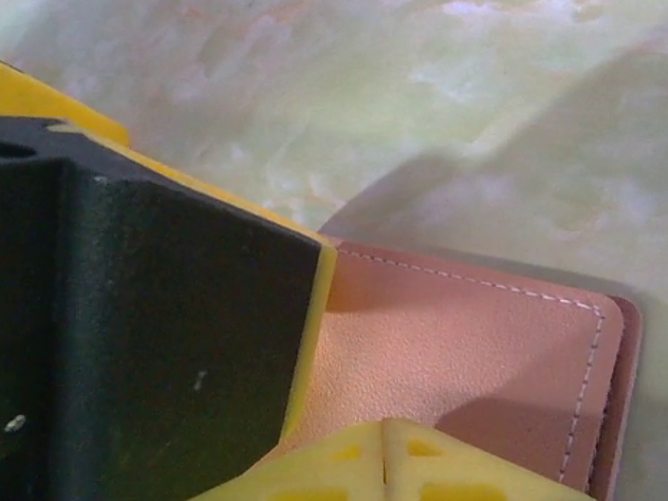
> Tell me the distance from the camera to the surface at (448, 243). Report lengths in mm. Answer in JSON.
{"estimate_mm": 123}
> How far away does the surface at (25, 92) sit from the point where this was shot? Report lengths in mm. Answer in JSON.
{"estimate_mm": 159}
> Distance of the surface at (665, 207) from the lens? Report lengths in mm. Answer in JSON.
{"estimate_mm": 104}
> For this image, determine the depth of the surface at (171, 15). Report lengths in mm. Answer in JSON.
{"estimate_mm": 202}
> Estimate the distance from the camera to the surface at (322, 274). Report lengths in mm. Answer in JSON.
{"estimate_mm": 87}
> I need to know which is nearer the camera, the surface at (190, 240) or the surface at (533, 362). Answer in JSON.
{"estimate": "surface at (190, 240)"}
> Distance, the surface at (25, 92) to the surface at (171, 15)? Report lengths in mm. Answer in JSON.
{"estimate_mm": 65}
> I need the actual distance from the surface at (322, 274) to the surface at (448, 243), not the on-screen one. Report lengths in mm. Answer in JSON.
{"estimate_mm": 46}
